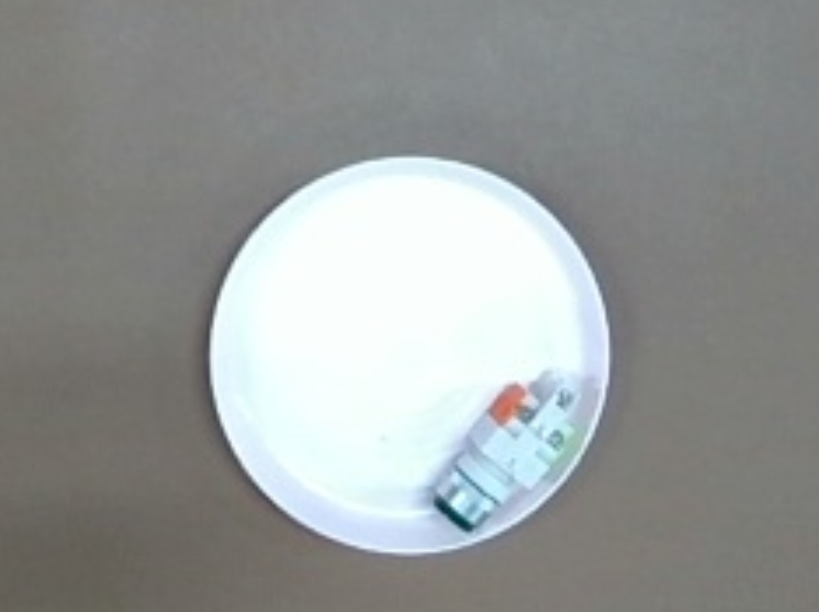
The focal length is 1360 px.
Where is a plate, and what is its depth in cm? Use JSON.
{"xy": [404, 288], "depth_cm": 63.7}
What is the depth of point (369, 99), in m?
0.64
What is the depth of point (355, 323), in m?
0.64
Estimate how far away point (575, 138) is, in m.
0.64
